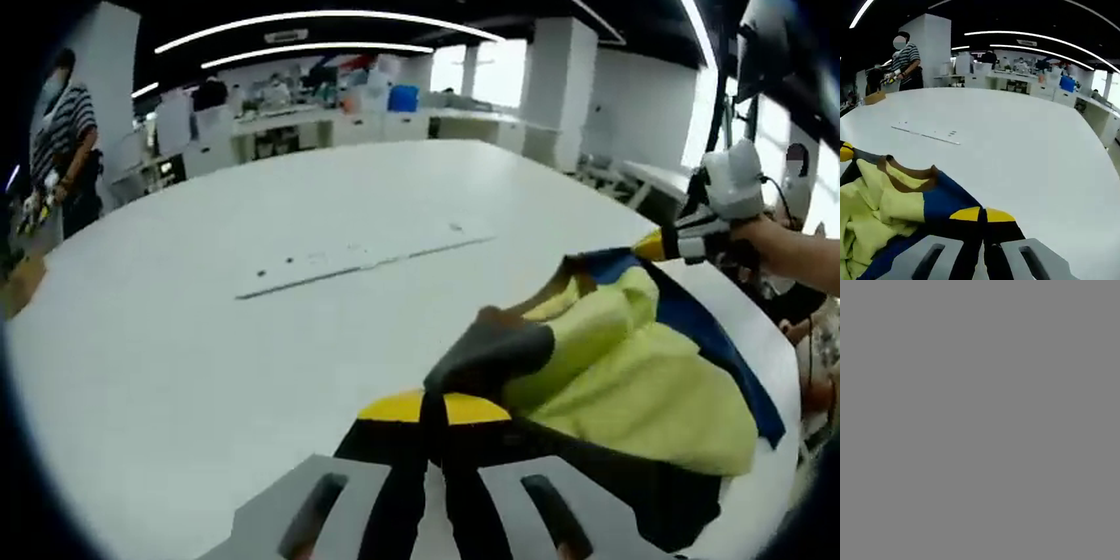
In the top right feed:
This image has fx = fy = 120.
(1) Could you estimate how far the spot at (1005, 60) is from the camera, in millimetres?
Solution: ~4784 millimetres
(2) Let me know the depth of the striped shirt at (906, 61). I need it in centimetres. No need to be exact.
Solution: ~109 centimetres
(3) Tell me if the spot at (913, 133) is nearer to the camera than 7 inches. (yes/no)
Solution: no
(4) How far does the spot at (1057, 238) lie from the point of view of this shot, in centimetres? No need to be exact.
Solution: ~10 centimetres
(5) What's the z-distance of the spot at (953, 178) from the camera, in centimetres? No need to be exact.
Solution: ~19 centimetres
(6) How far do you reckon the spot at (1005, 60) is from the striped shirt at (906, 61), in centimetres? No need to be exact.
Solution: ~504 centimetres
